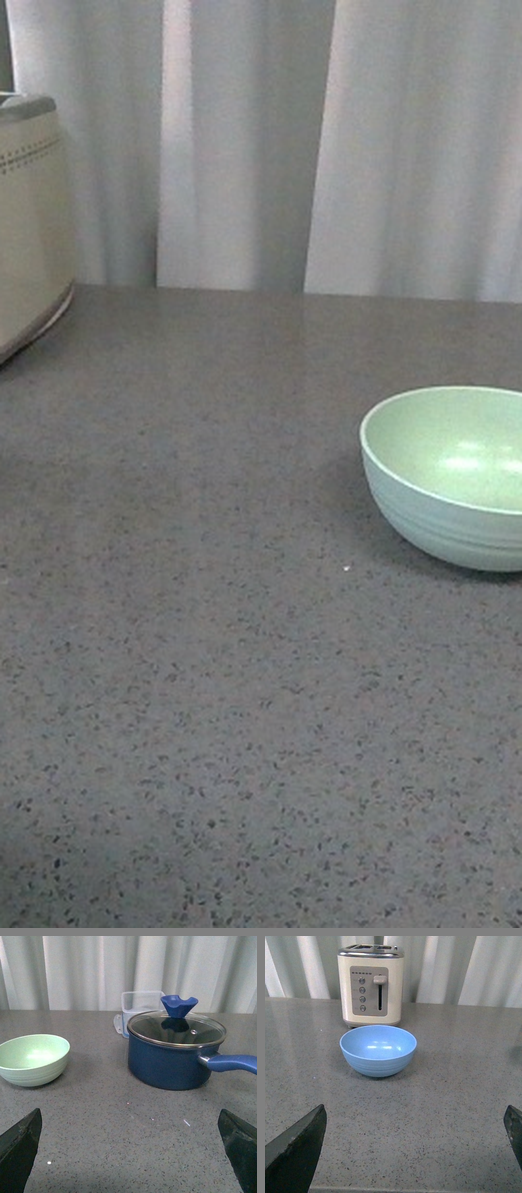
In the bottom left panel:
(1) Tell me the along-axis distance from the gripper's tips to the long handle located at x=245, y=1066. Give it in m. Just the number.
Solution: 0.154
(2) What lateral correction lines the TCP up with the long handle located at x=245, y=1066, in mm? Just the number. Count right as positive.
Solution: +162
